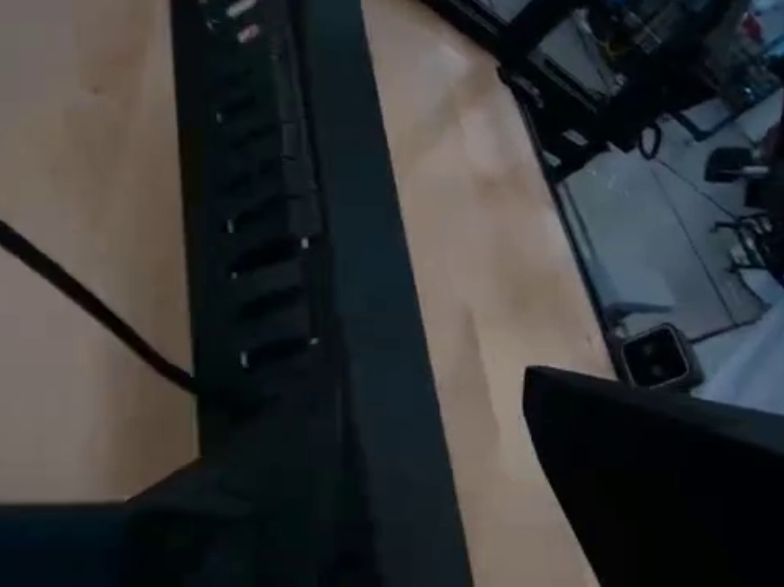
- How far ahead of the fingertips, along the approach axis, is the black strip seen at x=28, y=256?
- 8.2 cm.
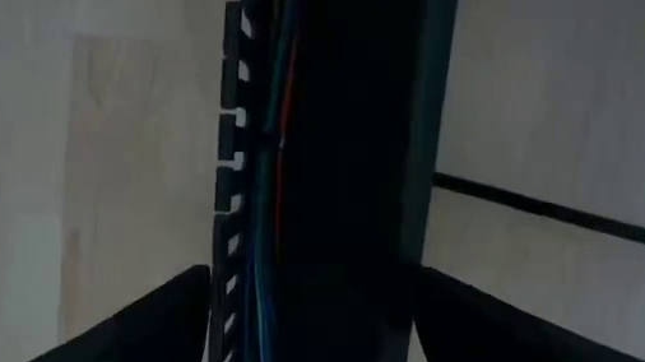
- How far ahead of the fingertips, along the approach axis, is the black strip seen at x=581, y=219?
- 4.0 cm.
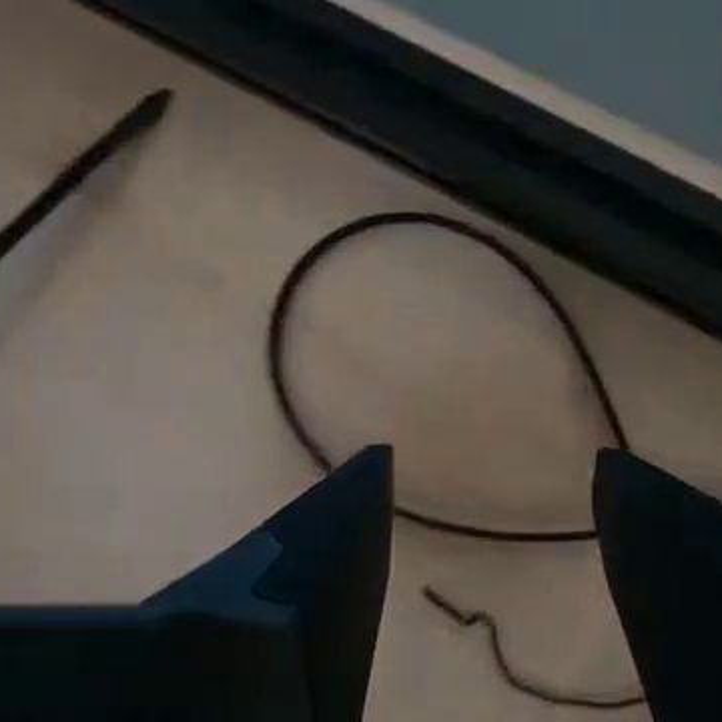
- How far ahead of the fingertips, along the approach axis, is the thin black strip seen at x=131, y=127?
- 8.0 cm.
